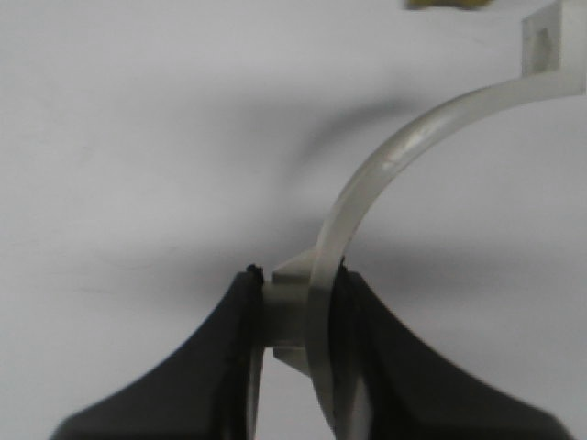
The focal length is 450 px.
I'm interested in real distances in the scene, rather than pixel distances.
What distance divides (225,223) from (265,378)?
0.077 metres

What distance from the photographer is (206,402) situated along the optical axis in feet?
0.206

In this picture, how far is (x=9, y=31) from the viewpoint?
193 mm

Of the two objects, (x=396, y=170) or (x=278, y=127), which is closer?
(x=396, y=170)

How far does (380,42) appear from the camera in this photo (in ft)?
0.654

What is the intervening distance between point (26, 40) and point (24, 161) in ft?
0.170

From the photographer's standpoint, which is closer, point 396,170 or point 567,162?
point 396,170

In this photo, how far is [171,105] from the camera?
19.9 centimetres

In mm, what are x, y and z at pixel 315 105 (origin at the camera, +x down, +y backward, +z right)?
(-42, -201, 10)

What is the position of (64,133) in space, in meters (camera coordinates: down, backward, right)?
(-0.029, -0.198, -0.101)

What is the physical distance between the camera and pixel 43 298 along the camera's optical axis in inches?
8.14

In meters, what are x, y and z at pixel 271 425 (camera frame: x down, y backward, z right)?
(0.109, -0.219, -0.011)

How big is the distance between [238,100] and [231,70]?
0.044 ft

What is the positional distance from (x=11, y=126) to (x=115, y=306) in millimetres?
91

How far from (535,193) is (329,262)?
0.141 meters

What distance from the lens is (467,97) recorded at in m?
0.107

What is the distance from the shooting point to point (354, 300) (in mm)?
103

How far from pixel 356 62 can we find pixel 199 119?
0.243 feet

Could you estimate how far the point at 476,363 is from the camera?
0.219 metres

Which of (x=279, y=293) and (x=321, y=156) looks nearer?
(x=279, y=293)

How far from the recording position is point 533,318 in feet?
0.712
